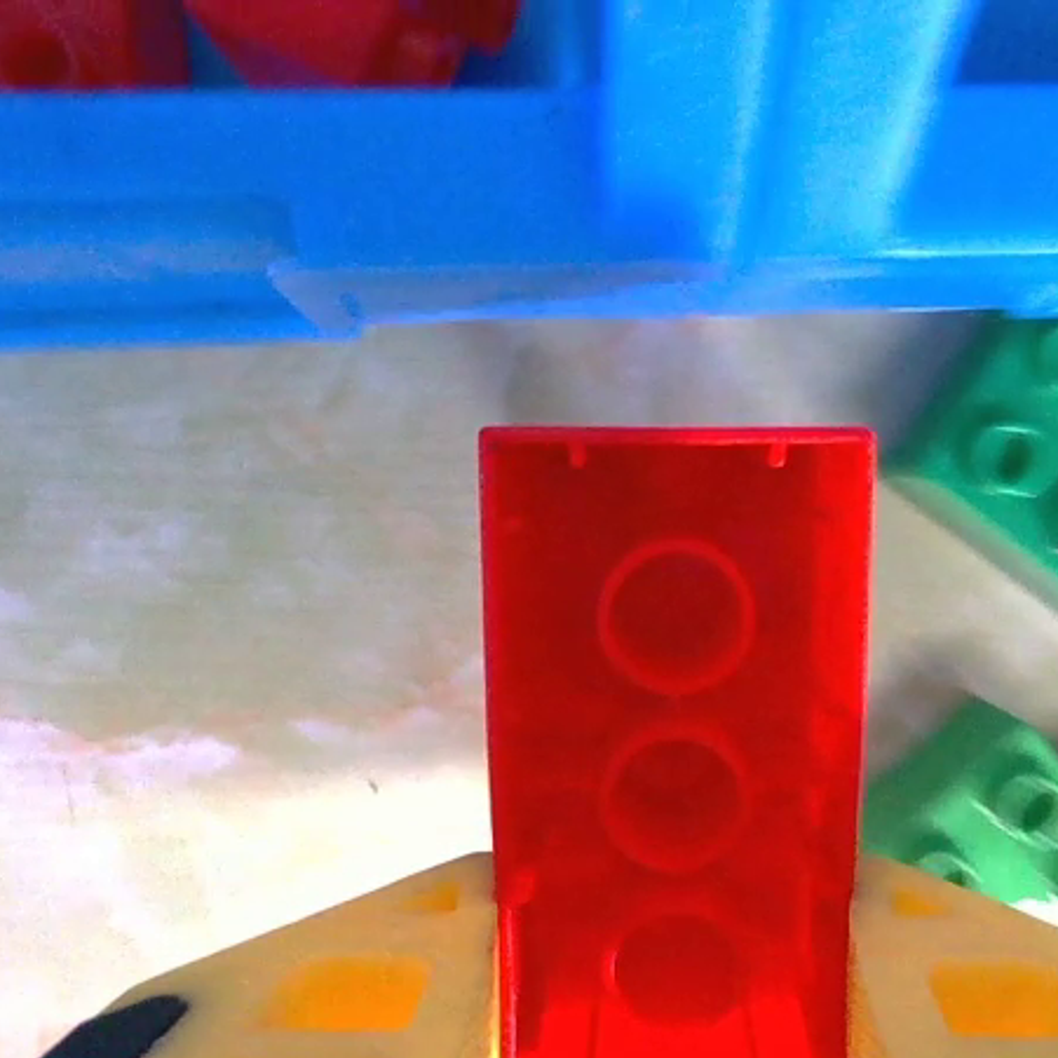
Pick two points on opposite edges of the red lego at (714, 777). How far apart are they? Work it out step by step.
True size: about 3.1 cm
Edges: (491, 777), (859, 777)
Size in the image = 859 - 491 = 368 px
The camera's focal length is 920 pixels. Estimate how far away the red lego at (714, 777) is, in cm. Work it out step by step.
Depth = focal length * true size / size in the image = 920 * 3.1 / 368 = 7.8 cm
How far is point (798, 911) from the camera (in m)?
0.079
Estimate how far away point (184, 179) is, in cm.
7.6
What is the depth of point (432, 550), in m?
0.135
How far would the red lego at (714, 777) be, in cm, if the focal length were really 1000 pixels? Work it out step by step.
Depth = focal length * true size / size in the image = 1000 * 3.1 / 368 = 8.4 cm
